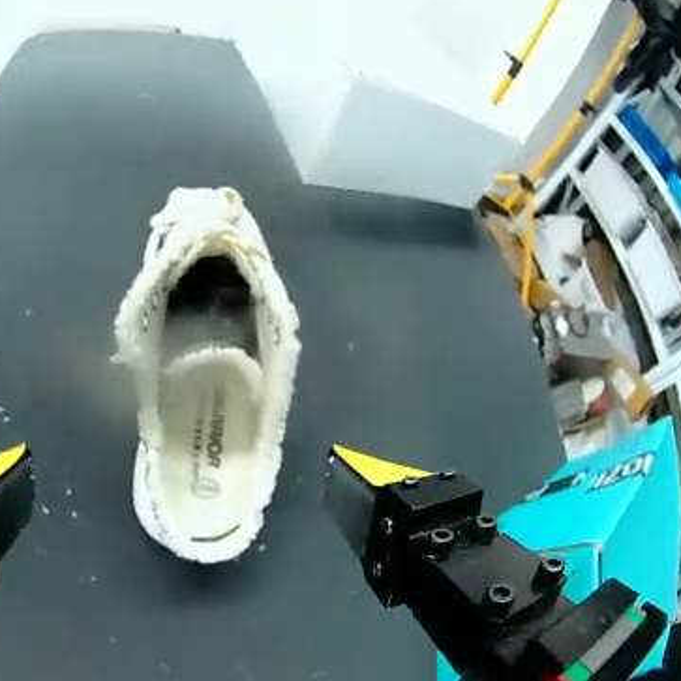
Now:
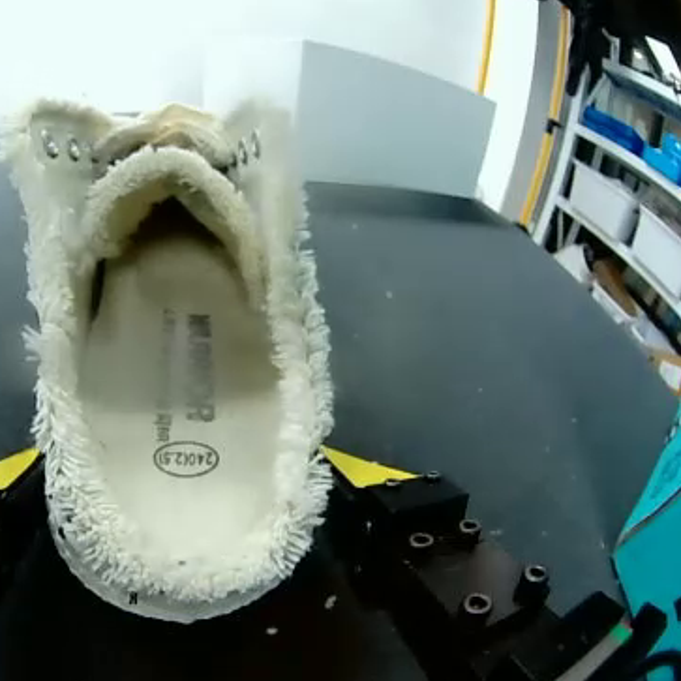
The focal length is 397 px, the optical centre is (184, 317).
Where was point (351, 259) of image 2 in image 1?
[340, 304]
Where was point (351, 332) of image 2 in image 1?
[319, 384]
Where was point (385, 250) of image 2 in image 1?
[369, 292]
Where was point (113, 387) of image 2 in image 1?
[181, 445]
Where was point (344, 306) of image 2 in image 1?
[321, 358]
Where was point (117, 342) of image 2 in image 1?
[182, 415]
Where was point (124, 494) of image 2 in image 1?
[189, 504]
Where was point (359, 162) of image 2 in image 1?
[377, 175]
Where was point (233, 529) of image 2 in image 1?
[233, 523]
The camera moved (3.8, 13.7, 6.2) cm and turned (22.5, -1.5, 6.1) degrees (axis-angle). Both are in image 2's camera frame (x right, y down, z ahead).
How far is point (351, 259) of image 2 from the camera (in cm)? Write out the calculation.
Match in image 1: (340, 304)
Lens distortion: too large to triangulate
Estimated depth ~ 24.2 cm
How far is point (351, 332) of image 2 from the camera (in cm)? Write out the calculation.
Match in image 1: (319, 384)
Lens distortion: too large to triangulate
Estimated depth ~ 18.2 cm
